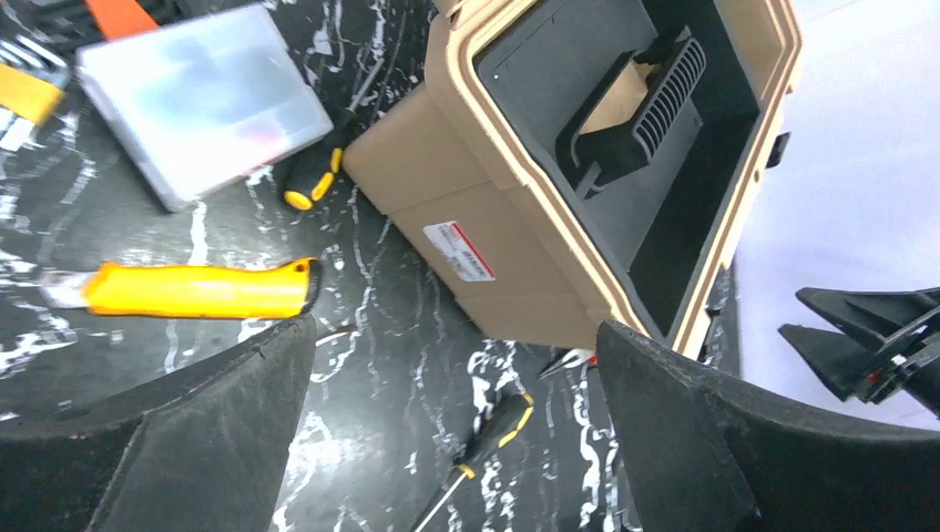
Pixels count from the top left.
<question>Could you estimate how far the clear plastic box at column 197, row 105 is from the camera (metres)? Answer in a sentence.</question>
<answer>It's roughly 0.262 m from the lens.</answer>
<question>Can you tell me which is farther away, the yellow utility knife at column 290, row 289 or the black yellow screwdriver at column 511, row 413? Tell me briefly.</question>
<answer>The black yellow screwdriver.</answer>
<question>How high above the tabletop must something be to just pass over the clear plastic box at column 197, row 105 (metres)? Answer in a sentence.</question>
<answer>Its top is 0.042 m up.</answer>
